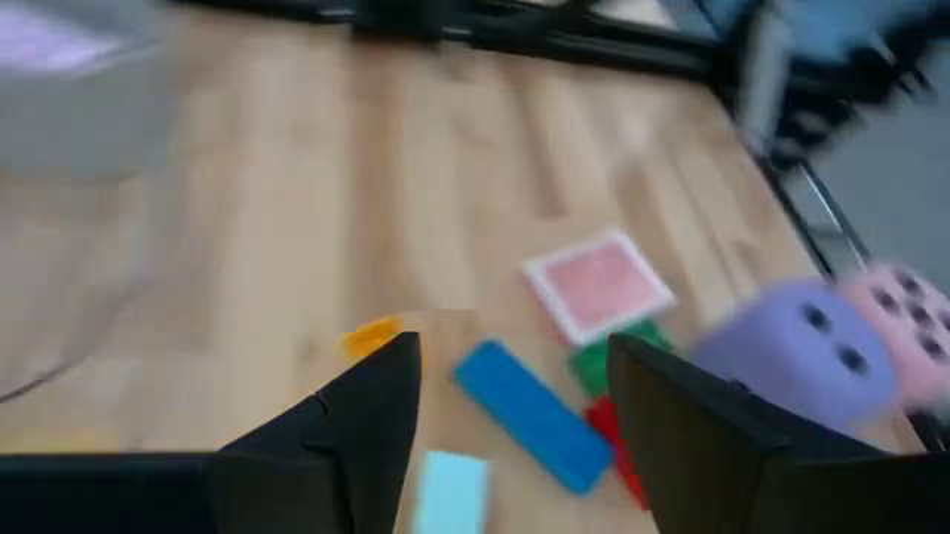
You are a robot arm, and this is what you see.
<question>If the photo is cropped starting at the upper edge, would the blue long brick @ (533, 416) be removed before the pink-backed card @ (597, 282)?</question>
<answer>No</answer>
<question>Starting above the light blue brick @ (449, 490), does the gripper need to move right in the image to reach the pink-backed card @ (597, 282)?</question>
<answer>Yes</answer>
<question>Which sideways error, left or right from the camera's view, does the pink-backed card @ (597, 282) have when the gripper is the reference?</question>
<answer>Right</answer>
